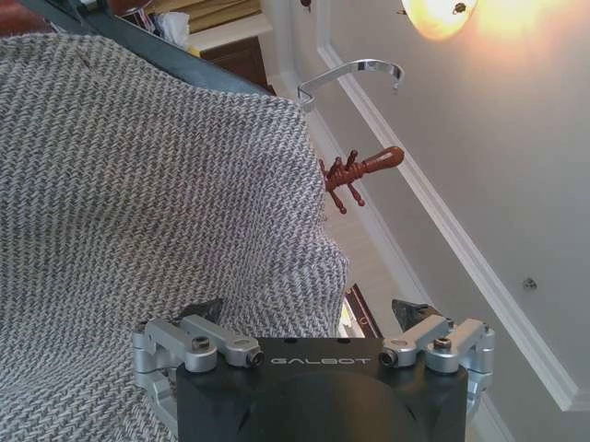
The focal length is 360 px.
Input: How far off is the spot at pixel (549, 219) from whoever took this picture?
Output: 78.1 in
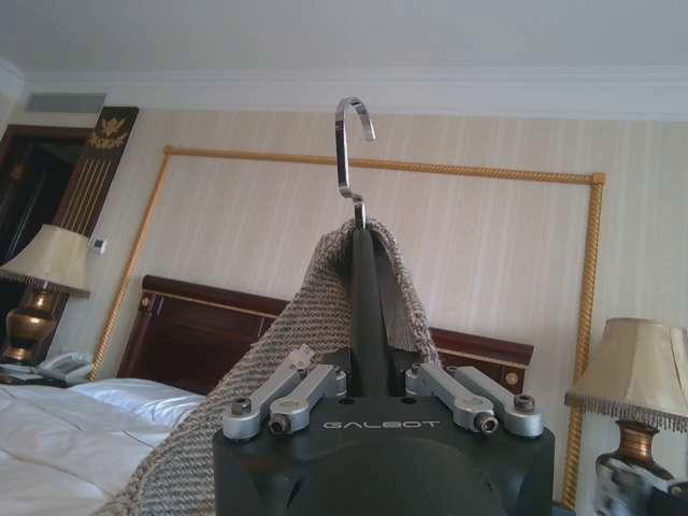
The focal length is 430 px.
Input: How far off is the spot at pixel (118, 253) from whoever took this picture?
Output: 96.9 in
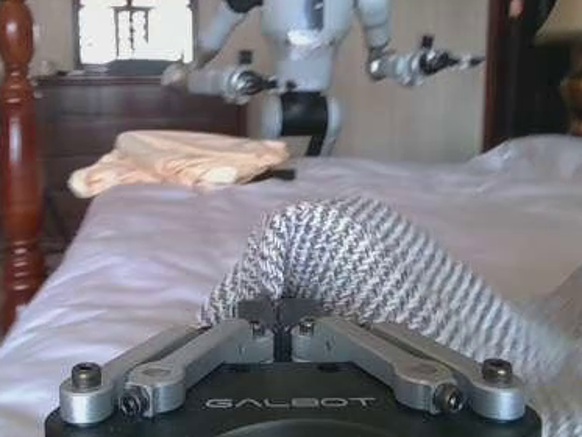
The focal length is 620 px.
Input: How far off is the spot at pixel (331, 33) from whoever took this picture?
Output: 73.1 in
